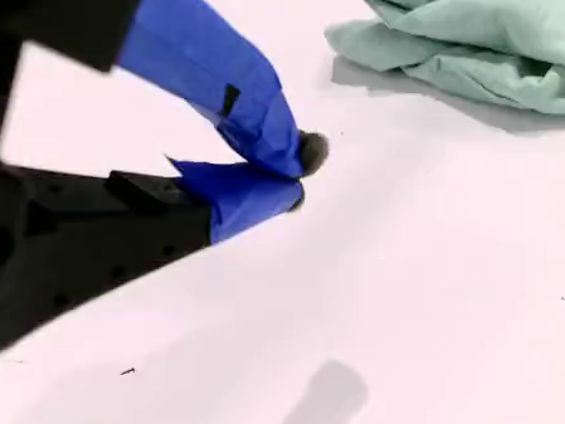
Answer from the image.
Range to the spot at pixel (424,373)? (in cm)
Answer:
~11.5 cm.
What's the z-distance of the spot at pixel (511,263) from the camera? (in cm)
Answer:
~12.0 cm.
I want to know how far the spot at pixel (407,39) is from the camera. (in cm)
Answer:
~15.4 cm.
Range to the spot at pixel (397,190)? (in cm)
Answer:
~15.4 cm.
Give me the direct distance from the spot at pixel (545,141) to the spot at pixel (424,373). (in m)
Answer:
~0.073 m.
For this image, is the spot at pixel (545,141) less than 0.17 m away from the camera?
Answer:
Yes.
